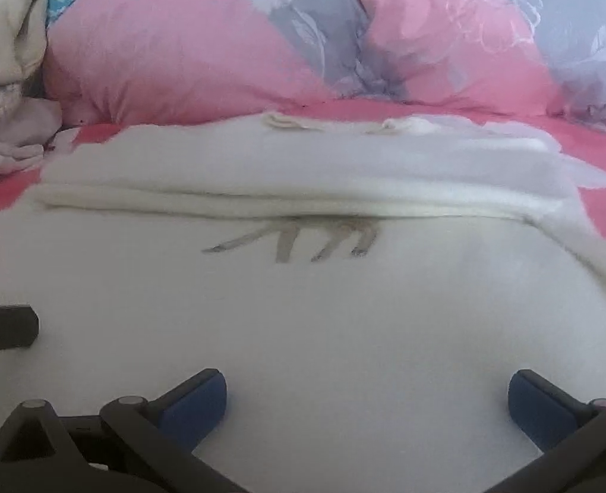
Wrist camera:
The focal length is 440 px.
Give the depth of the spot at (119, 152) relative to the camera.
Looks like 365 mm.
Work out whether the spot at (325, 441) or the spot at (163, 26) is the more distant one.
The spot at (163, 26) is further.
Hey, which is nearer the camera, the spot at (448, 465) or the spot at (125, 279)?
The spot at (448, 465) is nearer.
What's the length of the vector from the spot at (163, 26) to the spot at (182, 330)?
My estimate is 445 mm.
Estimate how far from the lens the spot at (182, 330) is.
Roughly 182 mm.
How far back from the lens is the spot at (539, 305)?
Depth: 173 mm.
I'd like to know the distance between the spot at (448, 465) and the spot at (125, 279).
That's roughly 180 mm.
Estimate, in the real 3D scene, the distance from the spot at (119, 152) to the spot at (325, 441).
I'd say 324 mm.
